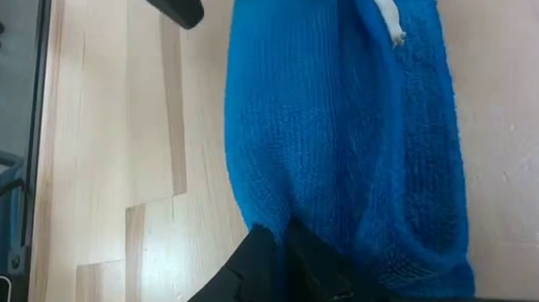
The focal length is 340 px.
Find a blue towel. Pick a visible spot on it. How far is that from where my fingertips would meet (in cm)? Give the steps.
Where the fingertips would meet: pixel (266, 234), depth ≈ 10.9 cm
Blue towel: pixel (344, 161), depth ≈ 9.6 cm
Forward = object depth − fingertip depth = 9.6 − 10.9 = -1.3 cm
Right of the fingertips ≈ 2.1 cm
Down from the fingertips ≈ -2.3 cm
Straight-line distance = √(forward² + right² + down²) = √((-1.3)² + 2.1² + (-2.3)²) = 3.4 cm
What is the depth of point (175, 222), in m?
0.151
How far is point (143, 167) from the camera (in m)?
0.170
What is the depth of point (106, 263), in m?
0.171
